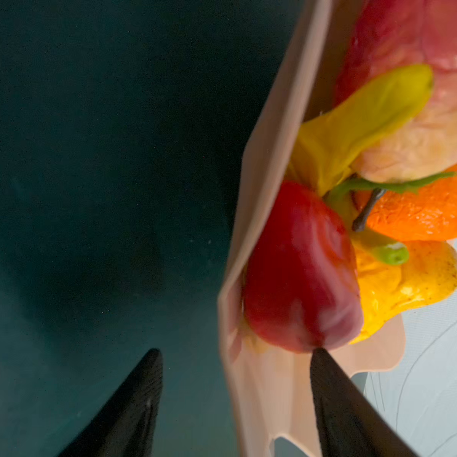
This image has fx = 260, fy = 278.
| end effector aim correction toward the red fruit near (301,286) (inches) | right by 0.9, up by 1.2 |
| the red fruit near (301,286) distance along gripper axis (inches) | 0.3 |
